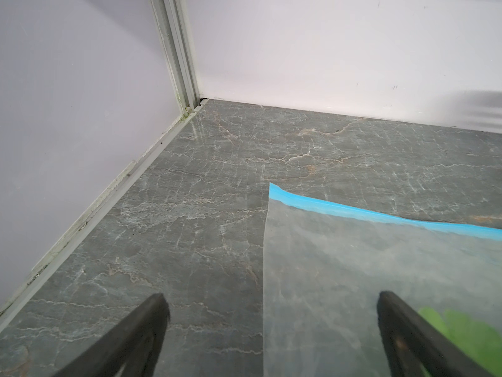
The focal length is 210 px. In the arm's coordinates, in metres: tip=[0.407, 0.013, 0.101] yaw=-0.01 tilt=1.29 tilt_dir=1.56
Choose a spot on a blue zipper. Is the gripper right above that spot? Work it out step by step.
Blue zipper: at (380, 217)
Where the gripper would land: (265, 356)
Gap right in the picture ≈ 0.127 m
Gap up in the picture ≈ 0.115 m
Picture right, in the arm's axes = (cos(yaw), sin(yaw)) = (cos(-0.01), sin(-0.01)) = (1.000, -0.010)
Picture up, in the arm's axes = (-sin(yaw), cos(yaw)) = (0.010, 1.000)
Move = gap right × picture right + gap up × picture up = 0.127 × (1.000, -0.010) + 0.115 × (0.010, 1.000) = (0.128, 0.114) m
Target = tip + move = (0.407, 0.013) + (0.128, 0.114) = (0.535, 0.127) m
Distance to move = √(0.128² + 0.114²) = 0.171 m
Lined up (within 0.02 m)? 0.171 ≥ 0.02, so no
